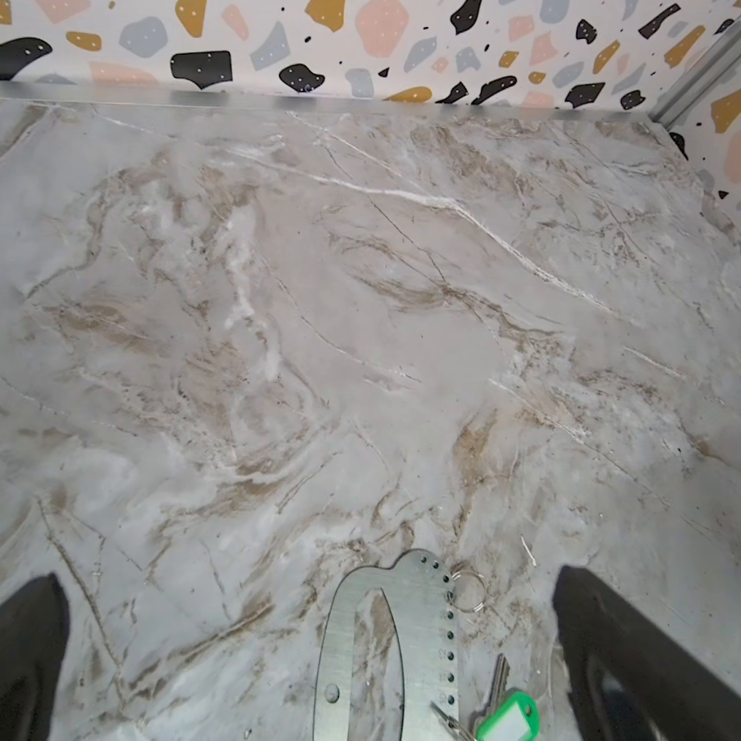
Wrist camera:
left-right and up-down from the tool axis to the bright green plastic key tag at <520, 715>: 119 mm right; 231 mm down.
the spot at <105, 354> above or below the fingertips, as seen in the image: Above.
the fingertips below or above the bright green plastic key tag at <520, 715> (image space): Above.
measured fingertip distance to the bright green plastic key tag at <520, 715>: 277 mm.
